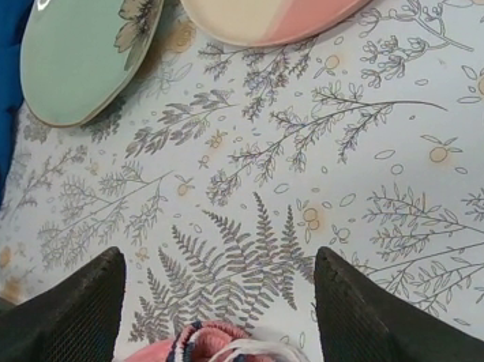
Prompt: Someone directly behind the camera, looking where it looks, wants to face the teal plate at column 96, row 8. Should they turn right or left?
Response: left

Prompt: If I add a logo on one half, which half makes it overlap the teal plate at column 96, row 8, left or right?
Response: left

